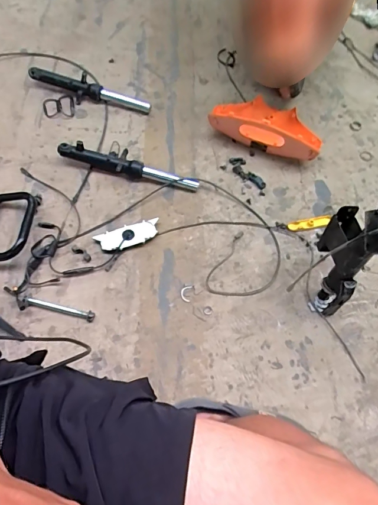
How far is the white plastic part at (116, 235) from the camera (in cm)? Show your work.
Edges: (92, 239), (158, 219)
Actual span ≈ 15.8 cm
Apparent span = √((158 − 92)² + (239 − 219)²) = 69 px
Focal length ≈ 360 px
Distance = focal length × actual span ÷ apparent span = 360 × 15.8 ÷ 69 = 82.4 cm
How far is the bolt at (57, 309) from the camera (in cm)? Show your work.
Edges: (20, 302), (94, 317)
Actual span ≈ 15.4 cm
Apparent span = √((94 − 20)² + (317 − 302)²) = 76 px
Distance = focal length × actual span ÷ apparent span = 360 × 15.4 ÷ 76 = 72.9 cm
